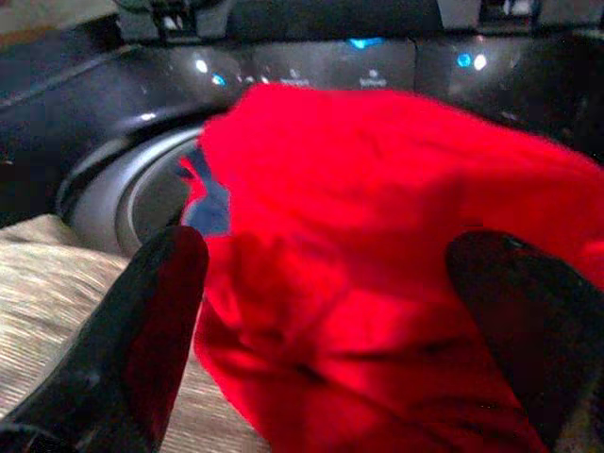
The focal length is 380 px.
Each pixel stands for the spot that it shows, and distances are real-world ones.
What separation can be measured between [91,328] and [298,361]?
0.219 ft

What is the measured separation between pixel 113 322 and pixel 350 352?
0.068m

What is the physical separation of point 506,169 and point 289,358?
0.083m

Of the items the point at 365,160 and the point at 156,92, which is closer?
the point at 365,160

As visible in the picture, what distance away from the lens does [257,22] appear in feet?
1.276

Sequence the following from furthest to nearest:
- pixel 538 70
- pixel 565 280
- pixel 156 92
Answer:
pixel 156 92 > pixel 538 70 > pixel 565 280

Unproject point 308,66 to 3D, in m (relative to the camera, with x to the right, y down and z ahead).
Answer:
(0.007, -0.165, 0.407)

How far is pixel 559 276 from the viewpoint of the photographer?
2.78 inches

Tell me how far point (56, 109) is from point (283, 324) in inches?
13.91

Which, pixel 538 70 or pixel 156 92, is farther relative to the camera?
pixel 156 92

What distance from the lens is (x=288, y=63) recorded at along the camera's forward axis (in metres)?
0.410

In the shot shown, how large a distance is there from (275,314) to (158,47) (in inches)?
16.43

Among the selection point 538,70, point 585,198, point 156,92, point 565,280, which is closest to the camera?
point 565,280

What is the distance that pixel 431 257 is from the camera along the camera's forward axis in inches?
4.22

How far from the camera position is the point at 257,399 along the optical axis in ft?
0.354

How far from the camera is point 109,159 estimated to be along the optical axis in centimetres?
40.2

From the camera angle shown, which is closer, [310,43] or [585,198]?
[585,198]

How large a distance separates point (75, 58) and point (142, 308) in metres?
0.420

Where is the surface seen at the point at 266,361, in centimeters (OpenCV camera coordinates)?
(-1.1, 4.3, 11.7)

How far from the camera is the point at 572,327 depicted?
0.207 feet

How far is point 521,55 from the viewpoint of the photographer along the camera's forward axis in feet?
1.096

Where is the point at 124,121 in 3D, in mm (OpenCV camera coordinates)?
(-194, -110, 418)

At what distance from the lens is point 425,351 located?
0.105 metres
